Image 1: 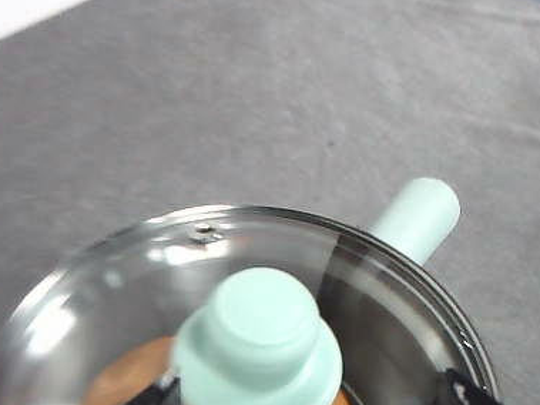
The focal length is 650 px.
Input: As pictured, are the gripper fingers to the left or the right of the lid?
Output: right
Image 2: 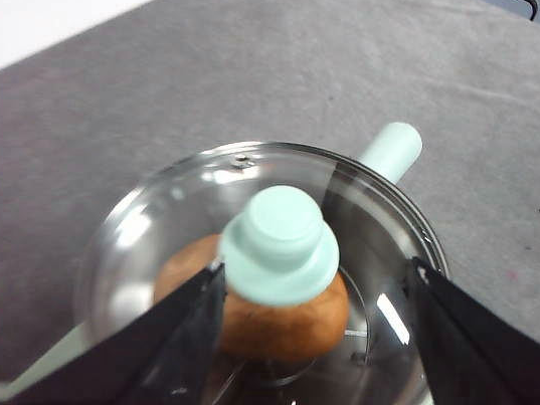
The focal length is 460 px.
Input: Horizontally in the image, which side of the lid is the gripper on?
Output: right
